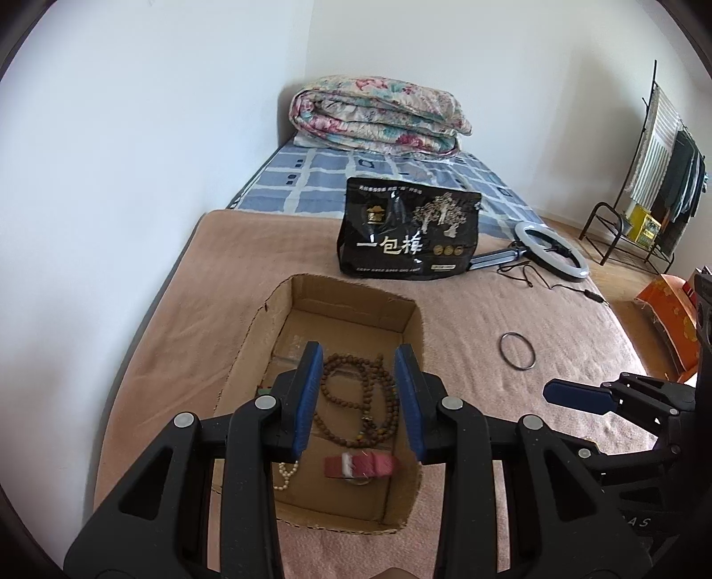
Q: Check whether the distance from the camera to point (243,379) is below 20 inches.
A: Yes
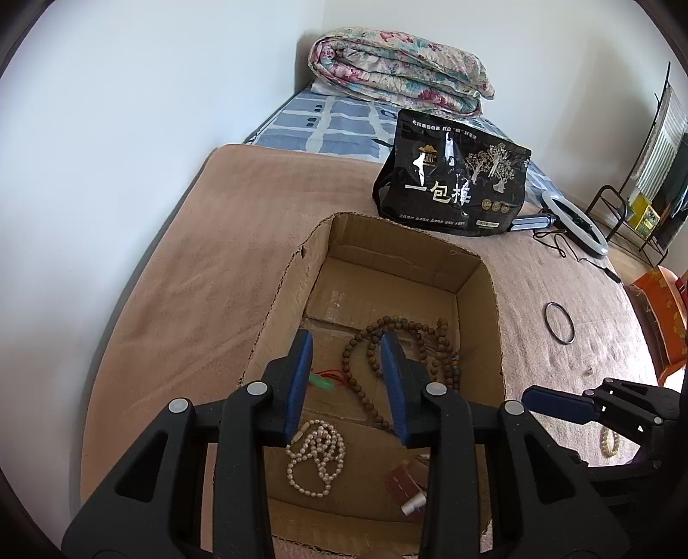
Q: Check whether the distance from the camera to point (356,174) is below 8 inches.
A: No
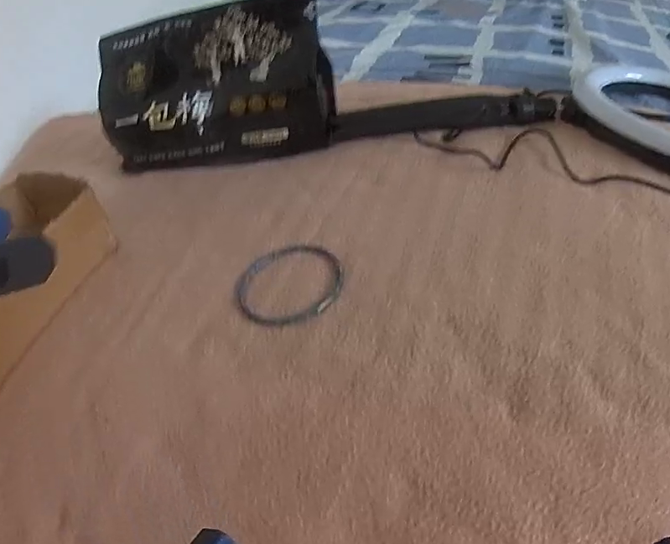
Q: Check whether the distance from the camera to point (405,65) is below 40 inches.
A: Yes
